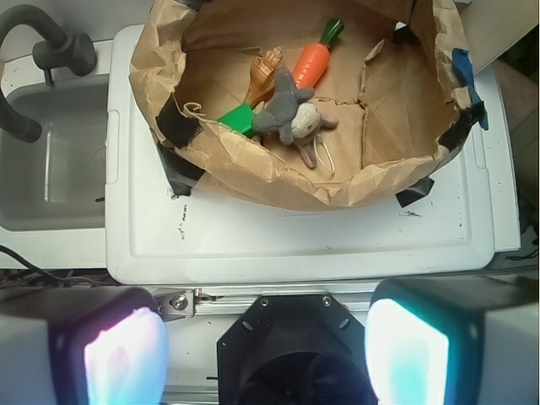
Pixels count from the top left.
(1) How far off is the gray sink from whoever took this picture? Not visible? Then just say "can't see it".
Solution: The depth is 39.3 cm.
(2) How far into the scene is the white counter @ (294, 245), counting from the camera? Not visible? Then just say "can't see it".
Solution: About 28.2 cm.
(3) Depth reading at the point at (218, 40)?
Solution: I'd say 30.1 cm.
